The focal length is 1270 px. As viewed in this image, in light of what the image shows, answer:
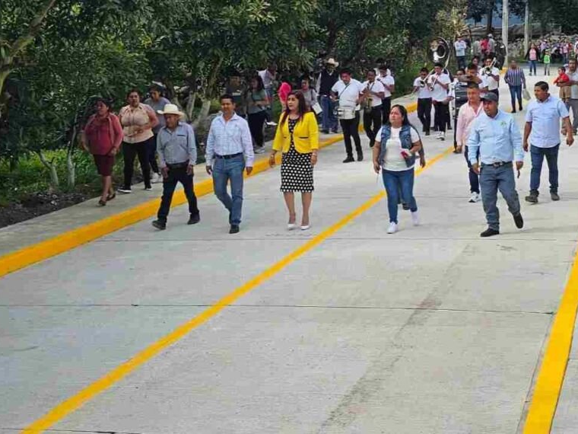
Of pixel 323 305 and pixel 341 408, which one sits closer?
pixel 341 408

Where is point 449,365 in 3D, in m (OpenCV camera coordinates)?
(1.10, 1.01, 8.75)

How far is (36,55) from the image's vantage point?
18.3m

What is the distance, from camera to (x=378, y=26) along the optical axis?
106 feet

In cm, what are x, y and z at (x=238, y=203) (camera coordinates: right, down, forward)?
(-62, -16, 1546)

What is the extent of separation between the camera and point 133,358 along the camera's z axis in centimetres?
927

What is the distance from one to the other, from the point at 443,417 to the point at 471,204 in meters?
9.70

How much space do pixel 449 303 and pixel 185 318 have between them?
7.33 ft

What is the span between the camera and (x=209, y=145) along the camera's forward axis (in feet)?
51.0

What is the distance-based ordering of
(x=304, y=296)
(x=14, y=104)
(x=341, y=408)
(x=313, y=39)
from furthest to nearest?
(x=313, y=39), (x=14, y=104), (x=304, y=296), (x=341, y=408)

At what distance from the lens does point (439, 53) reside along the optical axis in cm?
4898

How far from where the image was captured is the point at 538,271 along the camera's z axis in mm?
12089

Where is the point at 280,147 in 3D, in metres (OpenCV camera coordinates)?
(-0.11, -0.84, 15.38)

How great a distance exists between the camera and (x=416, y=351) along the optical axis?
30.1ft

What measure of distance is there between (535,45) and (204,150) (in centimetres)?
3649

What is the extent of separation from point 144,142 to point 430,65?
104 feet

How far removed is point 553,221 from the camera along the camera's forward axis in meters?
15.2

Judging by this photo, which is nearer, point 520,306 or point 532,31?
point 520,306

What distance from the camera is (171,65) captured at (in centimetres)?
2471

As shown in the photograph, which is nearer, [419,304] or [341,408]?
[341,408]

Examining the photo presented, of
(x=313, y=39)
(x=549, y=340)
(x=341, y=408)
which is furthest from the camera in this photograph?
(x=313, y=39)

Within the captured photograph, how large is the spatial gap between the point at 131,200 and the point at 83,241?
2.99m

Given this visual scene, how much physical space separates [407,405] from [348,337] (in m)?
1.90
